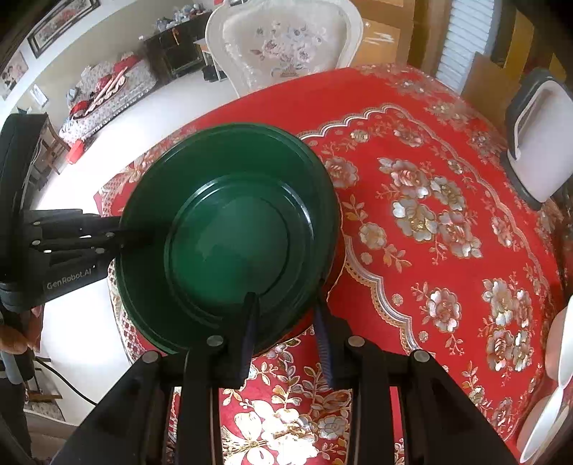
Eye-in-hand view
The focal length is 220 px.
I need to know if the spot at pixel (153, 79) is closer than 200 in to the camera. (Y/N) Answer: Y
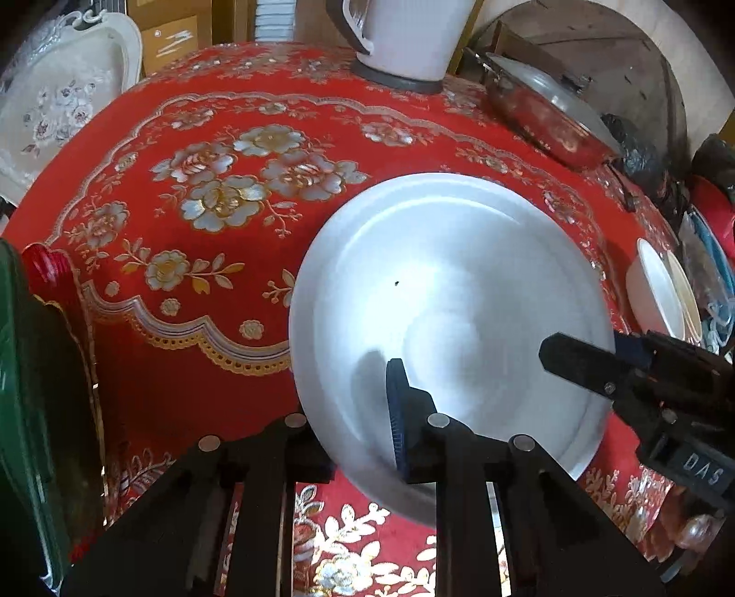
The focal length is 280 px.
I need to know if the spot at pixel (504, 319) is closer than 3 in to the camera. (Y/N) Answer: N
